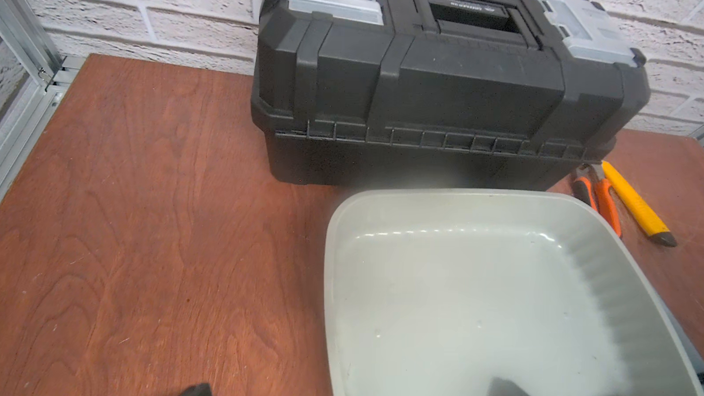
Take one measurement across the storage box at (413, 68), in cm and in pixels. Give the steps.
True span: about 38.5 cm
Edge pixels: (256, 65), (645, 74)
Apparent span = sqrt((645 - 256)^2 + (74 - 65)^2) = 389 px
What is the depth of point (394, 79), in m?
0.26
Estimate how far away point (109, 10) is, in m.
0.40
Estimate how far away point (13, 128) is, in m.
0.38
